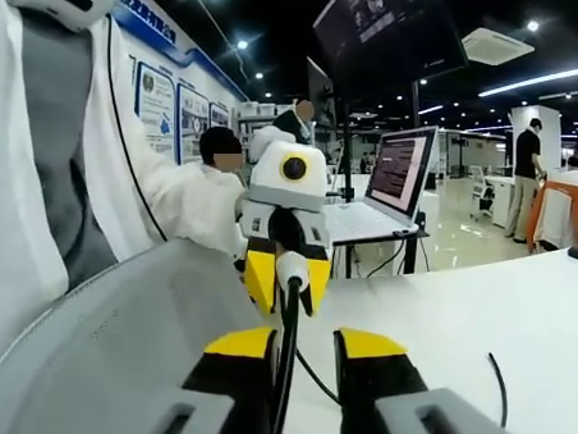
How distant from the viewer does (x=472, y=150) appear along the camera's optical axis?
4499mm

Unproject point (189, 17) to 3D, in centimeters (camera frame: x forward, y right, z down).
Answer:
(204.2, -105.5, -199.6)

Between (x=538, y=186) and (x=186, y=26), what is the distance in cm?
439.1

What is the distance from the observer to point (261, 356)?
0.085 meters

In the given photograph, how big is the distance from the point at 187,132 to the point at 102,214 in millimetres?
2722

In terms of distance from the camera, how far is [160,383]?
21.7 cm

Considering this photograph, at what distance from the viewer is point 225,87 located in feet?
12.669

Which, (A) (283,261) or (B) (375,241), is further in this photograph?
(B) (375,241)

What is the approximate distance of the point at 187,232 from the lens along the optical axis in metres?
0.348

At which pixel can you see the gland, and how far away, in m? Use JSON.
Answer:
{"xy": [289, 270], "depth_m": 0.170}

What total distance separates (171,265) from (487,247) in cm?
337.8

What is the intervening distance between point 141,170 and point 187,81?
2726 mm

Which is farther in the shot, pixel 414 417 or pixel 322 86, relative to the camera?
pixel 322 86

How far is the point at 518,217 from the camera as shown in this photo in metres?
2.591

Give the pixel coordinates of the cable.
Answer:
[284, 343]

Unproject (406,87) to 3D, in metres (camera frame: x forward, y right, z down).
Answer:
(0.561, 0.282, -0.318)

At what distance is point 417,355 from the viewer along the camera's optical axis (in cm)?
37.2

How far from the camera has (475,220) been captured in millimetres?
3645

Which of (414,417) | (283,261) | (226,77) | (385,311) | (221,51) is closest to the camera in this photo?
(414,417)
